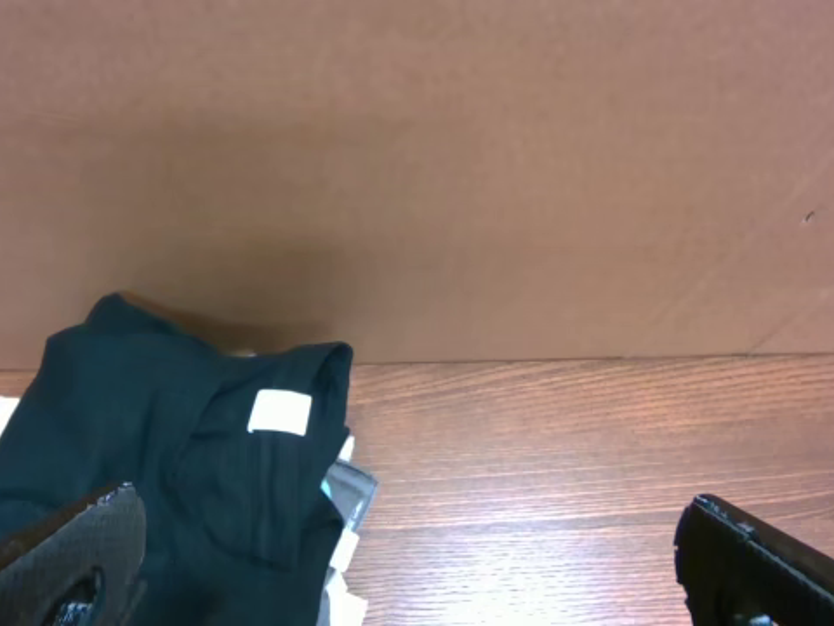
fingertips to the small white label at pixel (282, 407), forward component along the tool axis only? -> 21.9 cm or so.
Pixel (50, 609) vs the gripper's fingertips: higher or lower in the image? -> Pixel (50, 609) is lower in the image.
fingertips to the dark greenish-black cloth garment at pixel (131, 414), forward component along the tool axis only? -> 21.9 cm or so.
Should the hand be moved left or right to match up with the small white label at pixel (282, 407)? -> Left.
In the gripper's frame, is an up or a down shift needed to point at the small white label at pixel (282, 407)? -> Shift down.
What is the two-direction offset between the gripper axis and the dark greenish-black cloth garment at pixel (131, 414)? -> You'd move 17.8 cm left and 14.1 cm down.
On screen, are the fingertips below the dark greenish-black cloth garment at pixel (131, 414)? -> Yes.
